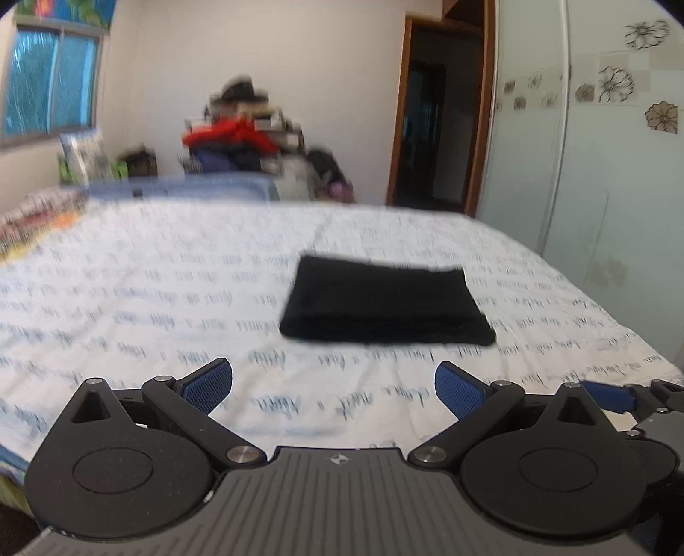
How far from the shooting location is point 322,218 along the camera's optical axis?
2.693 ft

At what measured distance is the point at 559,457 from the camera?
5.0cm

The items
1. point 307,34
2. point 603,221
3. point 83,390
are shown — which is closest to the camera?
point 83,390

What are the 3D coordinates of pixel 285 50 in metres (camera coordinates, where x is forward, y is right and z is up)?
(2.185, -0.457, 2.051)

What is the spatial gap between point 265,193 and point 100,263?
2.992 ft

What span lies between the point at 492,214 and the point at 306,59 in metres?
2.039

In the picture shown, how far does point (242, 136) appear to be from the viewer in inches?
75.16

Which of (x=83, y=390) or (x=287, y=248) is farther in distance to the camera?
(x=287, y=248)

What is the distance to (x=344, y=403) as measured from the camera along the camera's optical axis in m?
0.269

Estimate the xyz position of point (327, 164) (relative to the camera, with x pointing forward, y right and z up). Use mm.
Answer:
(2460, -85, 997)

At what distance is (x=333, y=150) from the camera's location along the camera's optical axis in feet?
8.517

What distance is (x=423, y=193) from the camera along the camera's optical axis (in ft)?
13.317

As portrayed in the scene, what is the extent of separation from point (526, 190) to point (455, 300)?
105.7 cm

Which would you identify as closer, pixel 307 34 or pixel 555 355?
pixel 555 355

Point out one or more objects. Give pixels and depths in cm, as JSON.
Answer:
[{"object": "white bedsheet", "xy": [149, 299], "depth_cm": 39.2}]

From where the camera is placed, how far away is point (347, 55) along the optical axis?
2.223m

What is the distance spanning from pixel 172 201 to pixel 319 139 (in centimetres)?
193.5

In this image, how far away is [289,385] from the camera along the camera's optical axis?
0.924 ft
